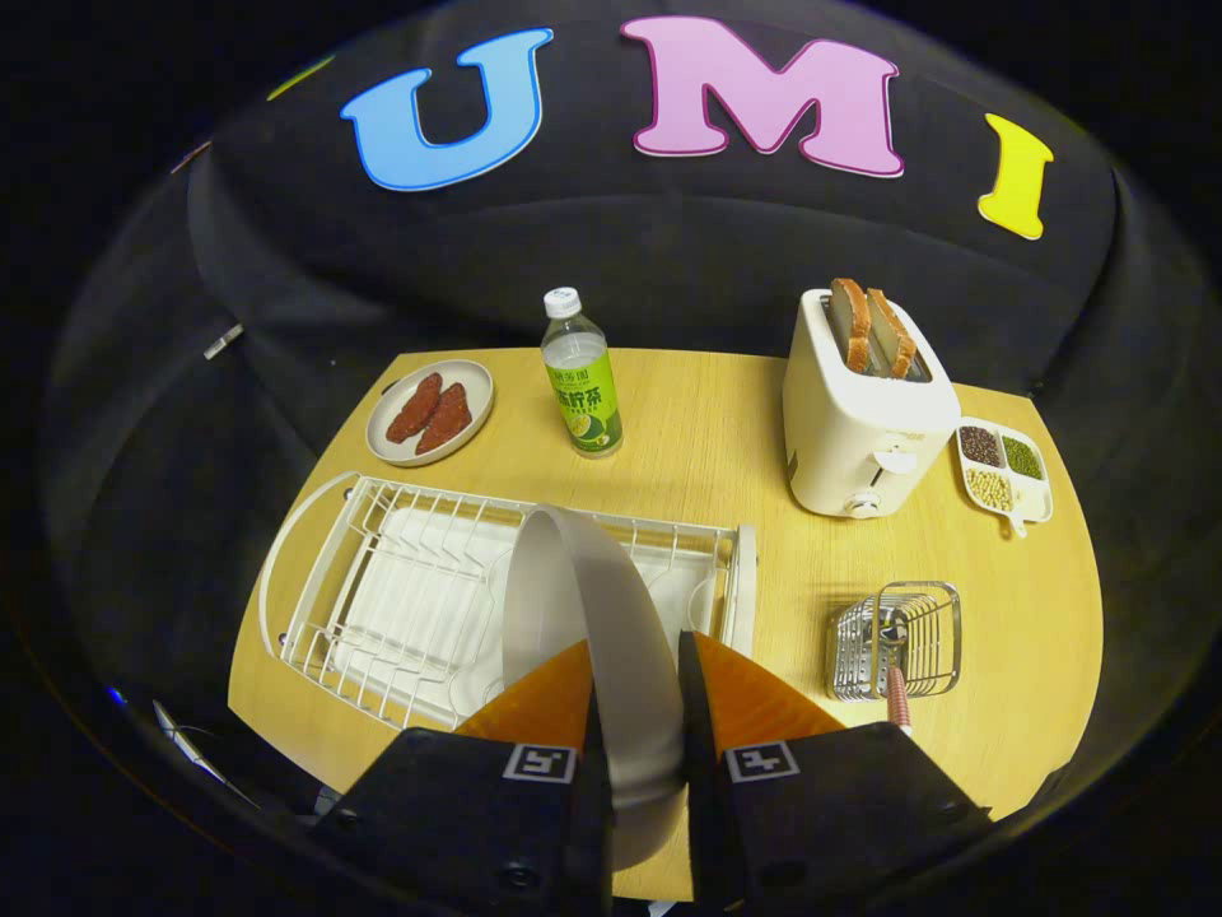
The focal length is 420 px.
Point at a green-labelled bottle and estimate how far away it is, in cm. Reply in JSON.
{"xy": [581, 376], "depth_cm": 35.5}
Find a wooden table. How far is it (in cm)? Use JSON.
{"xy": [718, 433], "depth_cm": 47.7}
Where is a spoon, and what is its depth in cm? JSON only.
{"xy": [896, 694], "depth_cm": 18.7}
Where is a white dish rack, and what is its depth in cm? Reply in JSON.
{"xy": [374, 600], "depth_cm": 35.4}
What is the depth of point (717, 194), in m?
0.405
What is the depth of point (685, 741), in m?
0.085
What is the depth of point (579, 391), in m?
0.369
